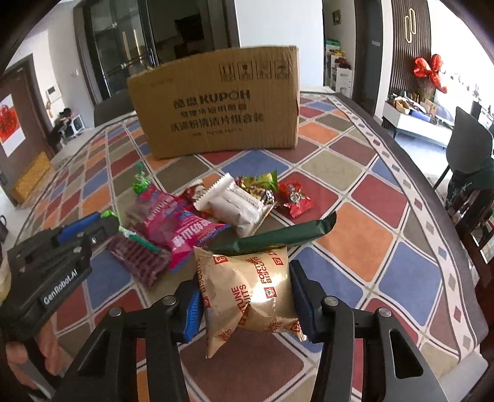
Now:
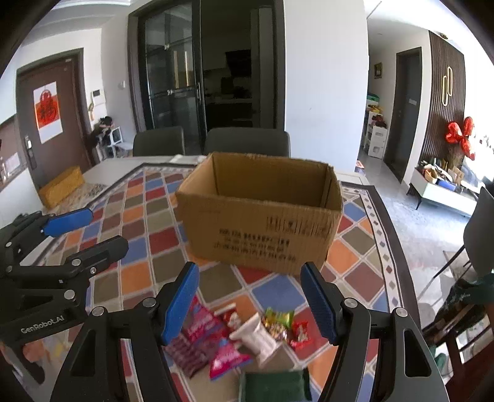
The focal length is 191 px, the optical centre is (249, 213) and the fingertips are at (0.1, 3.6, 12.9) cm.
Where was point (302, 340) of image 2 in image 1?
[298, 200]
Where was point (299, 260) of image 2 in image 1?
[267, 118]
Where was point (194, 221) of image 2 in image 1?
[148, 104]
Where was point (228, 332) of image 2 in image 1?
[193, 206]
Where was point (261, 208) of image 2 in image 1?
[210, 57]
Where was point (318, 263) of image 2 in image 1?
[290, 119]
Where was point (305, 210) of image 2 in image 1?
[257, 48]
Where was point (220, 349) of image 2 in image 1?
[181, 222]
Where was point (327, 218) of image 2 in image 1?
[282, 52]
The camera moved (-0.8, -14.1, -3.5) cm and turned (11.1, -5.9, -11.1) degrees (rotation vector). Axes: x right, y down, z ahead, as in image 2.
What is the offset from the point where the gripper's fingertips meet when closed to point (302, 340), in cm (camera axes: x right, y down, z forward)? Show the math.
Match in image 1: (298, 200)
Lens distortion: too large to triangulate
Estimated depth ≈ 21.2 cm
Right of the camera ≈ 7.3 cm
Down from the camera ≈ 17.5 cm
From the fingertips = (right, down, depth) − fingertips = (7.3, 17.5, 21.2) − (0.1, 3.6, 12.9) = (7.2, 13.9, 8.3) cm
Between the fingers? no
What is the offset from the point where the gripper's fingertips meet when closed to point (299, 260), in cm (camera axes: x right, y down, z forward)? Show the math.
Match in image 1: (267, 118)
Lens distortion: too large to triangulate
Estimated depth ≈ 27.8 cm
Right of the camera ≈ 7.7 cm
Down from the camera ≈ 7.2 cm
From the fingertips = (right, down, depth) − fingertips = (7.7, 7.2, 27.8) − (0.1, 3.6, 12.9) = (7.6, 3.6, 14.9) cm
Between the fingers? no
